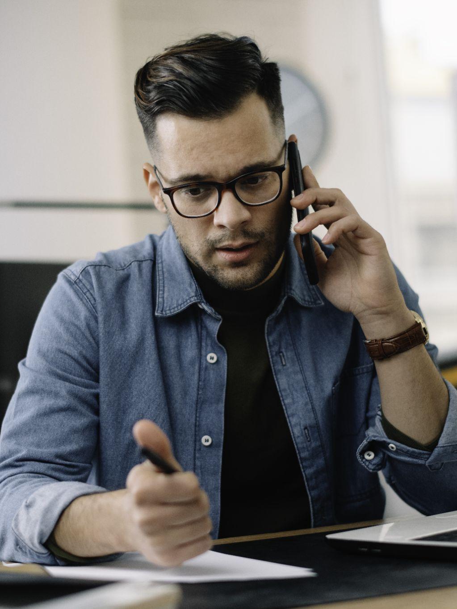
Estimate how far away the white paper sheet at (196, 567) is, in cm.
83.1
